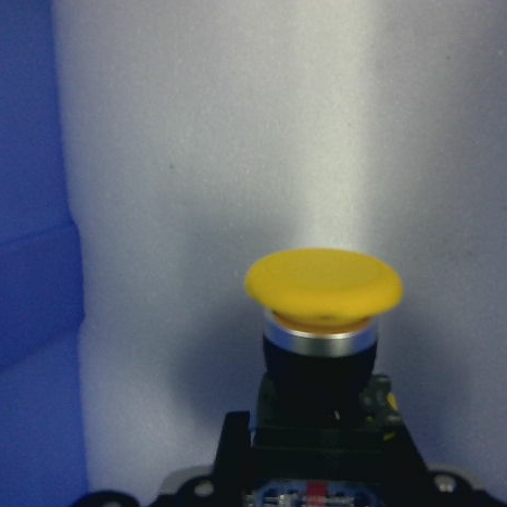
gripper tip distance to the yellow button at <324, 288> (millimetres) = 60
